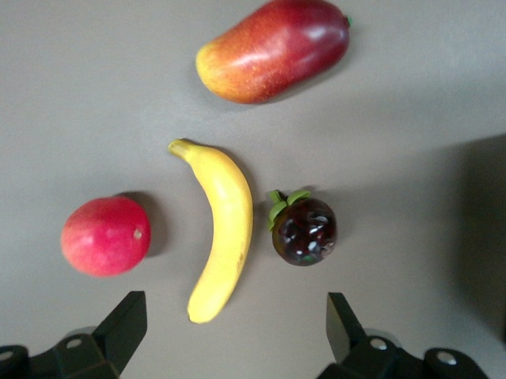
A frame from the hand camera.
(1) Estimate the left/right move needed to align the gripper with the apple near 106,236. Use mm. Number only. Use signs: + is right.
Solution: -121
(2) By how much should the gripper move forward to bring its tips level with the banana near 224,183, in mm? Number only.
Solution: 115
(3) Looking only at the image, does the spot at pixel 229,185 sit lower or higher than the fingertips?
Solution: higher
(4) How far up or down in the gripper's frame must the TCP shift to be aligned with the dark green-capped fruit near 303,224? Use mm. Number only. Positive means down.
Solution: -28
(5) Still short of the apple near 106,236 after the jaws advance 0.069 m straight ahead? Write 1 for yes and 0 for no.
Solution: 1
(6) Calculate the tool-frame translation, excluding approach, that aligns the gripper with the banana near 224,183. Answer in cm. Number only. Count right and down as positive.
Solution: (-1.8, -6.1)
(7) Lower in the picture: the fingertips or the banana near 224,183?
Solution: the fingertips
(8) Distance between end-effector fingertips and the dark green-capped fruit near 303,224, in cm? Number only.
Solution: 10.9
